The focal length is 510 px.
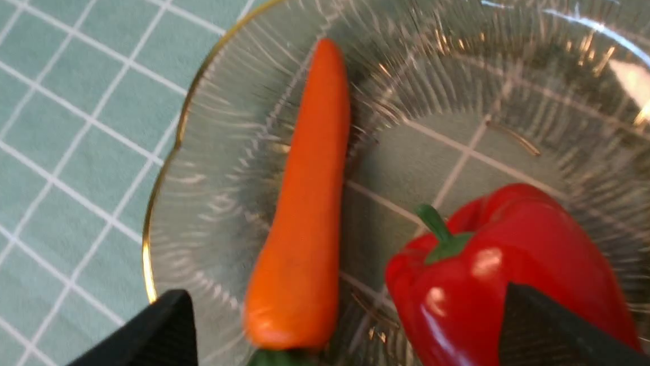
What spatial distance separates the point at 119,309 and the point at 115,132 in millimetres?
80

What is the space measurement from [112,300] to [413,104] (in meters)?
0.149

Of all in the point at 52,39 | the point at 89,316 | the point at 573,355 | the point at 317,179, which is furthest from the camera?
the point at 52,39

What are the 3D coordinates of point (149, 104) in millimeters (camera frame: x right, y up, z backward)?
(-82, 37, -237)

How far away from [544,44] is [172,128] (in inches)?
6.29

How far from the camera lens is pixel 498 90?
20.1 centimetres

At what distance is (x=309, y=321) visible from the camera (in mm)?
163

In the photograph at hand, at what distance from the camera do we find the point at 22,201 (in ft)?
0.768

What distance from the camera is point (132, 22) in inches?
9.99

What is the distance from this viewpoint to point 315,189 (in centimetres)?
18.2

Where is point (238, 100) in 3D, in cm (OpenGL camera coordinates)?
(-3.8, 3.6, -22.5)

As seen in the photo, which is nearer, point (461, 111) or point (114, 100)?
point (461, 111)

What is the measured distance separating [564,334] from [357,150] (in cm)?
13.0

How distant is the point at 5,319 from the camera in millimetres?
221

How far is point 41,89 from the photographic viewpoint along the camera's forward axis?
0.251 metres

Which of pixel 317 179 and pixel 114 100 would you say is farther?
pixel 114 100

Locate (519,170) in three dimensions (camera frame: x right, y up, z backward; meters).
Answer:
(0.074, 0.005, -0.195)

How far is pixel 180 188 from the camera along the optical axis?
0.221 metres

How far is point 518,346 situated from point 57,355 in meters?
0.190

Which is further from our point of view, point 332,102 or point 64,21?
point 64,21

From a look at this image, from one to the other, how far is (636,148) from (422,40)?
90 millimetres

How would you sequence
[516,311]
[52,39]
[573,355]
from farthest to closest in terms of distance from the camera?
1. [52,39]
2. [516,311]
3. [573,355]

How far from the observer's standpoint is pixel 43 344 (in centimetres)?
21.5
